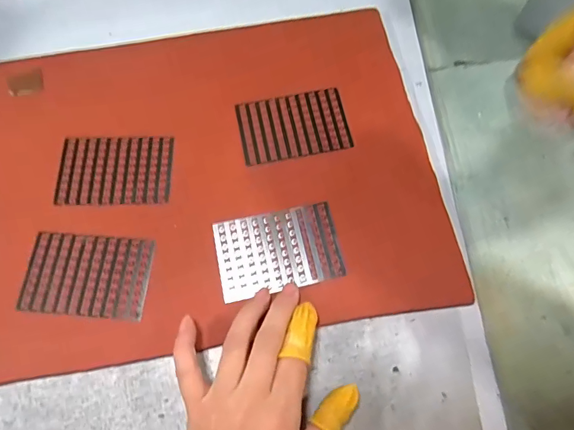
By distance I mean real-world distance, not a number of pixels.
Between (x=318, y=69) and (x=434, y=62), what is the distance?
0.105m

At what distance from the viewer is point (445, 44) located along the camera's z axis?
0.389 m

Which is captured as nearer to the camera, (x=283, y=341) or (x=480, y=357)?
(x=283, y=341)

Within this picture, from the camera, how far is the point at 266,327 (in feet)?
0.860

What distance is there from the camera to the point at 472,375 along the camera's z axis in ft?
0.920

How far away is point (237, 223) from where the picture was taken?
0.310 metres

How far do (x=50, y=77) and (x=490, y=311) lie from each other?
39.0 cm

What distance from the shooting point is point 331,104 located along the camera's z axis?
345mm

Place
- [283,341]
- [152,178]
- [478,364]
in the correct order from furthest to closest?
[152,178], [478,364], [283,341]

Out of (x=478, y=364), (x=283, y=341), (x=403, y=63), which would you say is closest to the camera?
(x=283, y=341)

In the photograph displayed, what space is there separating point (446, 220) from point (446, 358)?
0.096m

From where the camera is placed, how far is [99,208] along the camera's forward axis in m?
0.312

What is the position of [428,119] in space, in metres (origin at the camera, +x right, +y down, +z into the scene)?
(0.115, -0.078, 0.349)

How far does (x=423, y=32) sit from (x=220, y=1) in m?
0.188

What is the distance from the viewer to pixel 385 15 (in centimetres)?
38.9

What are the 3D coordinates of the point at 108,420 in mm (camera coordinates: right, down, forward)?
(-113, 131, 272)

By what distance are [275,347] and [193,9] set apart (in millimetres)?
316

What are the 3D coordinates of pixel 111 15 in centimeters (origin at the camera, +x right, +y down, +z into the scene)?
(-16.0, -18.2, 39.0)

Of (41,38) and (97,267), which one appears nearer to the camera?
(97,267)

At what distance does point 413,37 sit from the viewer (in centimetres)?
37.9

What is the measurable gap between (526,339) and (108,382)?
0.285 meters

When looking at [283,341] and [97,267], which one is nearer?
[283,341]

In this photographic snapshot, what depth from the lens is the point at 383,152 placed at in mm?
327
